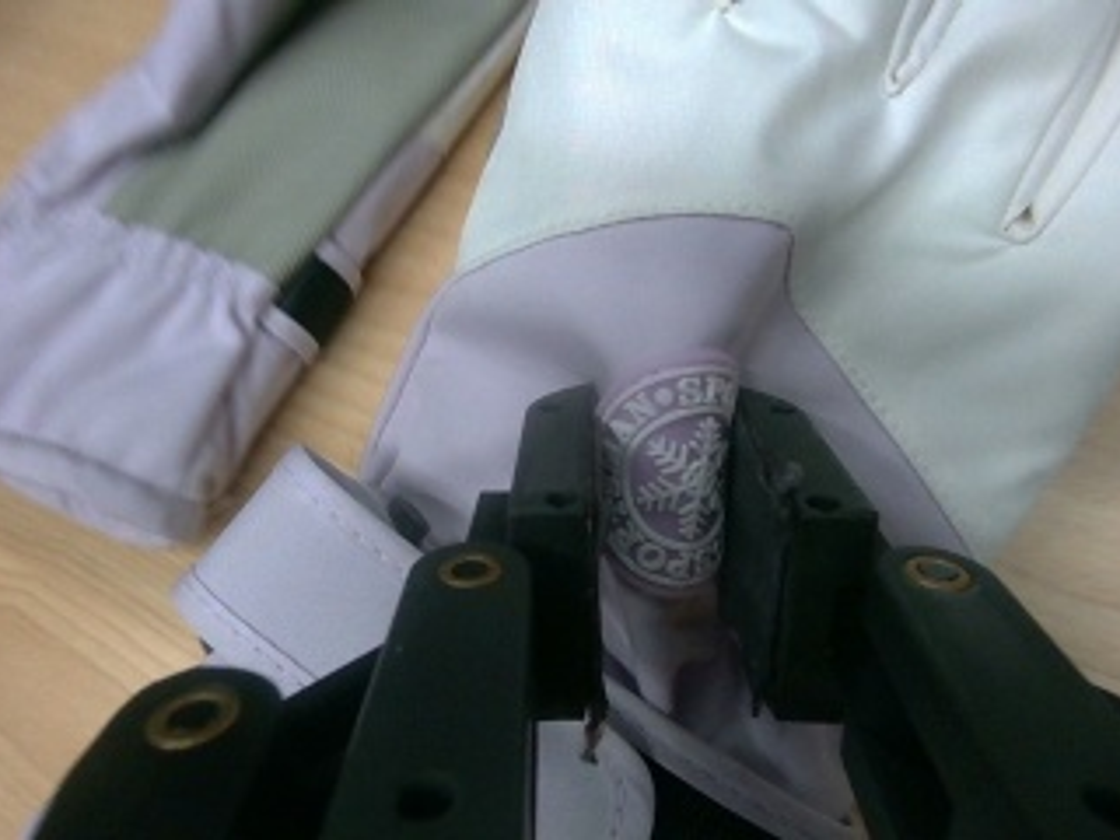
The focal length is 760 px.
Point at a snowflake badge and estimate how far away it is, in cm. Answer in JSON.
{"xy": [663, 425], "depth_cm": 9.3}
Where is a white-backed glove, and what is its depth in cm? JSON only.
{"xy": [82, 341], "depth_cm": 16.4}
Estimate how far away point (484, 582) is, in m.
0.067
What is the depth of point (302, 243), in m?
0.174
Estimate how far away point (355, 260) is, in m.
0.182
